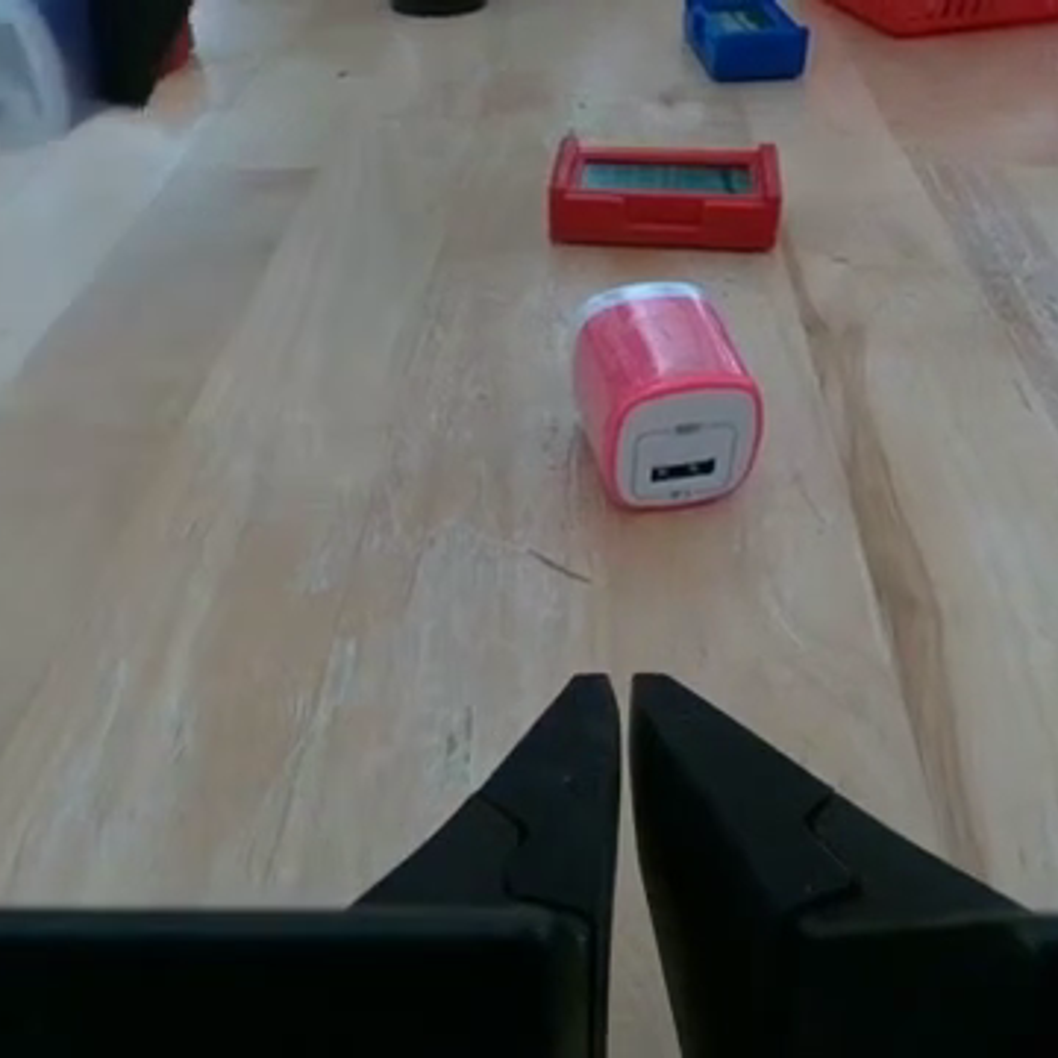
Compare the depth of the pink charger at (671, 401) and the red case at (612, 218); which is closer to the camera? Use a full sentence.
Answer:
In the comparison between the pink charger at (671, 401) and the red case at (612, 218), the closer to the camera is the pink charger.
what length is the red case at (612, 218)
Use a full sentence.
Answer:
At full length, the red case at (612, 218) measures close to 2.4 inches.
